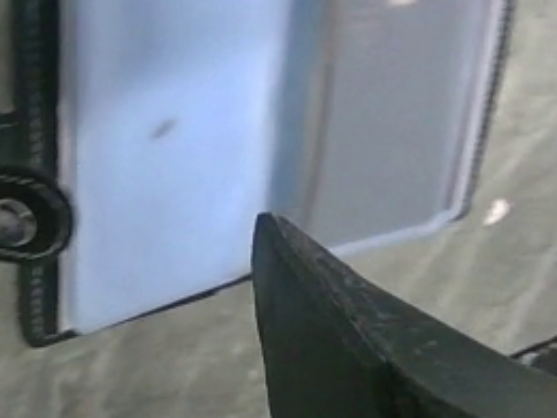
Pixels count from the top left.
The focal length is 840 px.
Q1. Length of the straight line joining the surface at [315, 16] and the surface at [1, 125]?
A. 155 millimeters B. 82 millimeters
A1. B.

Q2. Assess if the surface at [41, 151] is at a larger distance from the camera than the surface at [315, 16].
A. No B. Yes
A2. A.

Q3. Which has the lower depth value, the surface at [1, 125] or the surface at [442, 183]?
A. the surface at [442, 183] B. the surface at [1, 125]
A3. B.

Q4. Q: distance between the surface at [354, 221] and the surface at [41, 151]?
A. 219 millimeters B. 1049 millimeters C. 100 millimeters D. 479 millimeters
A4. C.

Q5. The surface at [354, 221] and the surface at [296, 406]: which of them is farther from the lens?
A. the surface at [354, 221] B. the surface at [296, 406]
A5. A.

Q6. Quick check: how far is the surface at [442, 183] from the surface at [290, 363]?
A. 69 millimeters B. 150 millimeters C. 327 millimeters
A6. B.

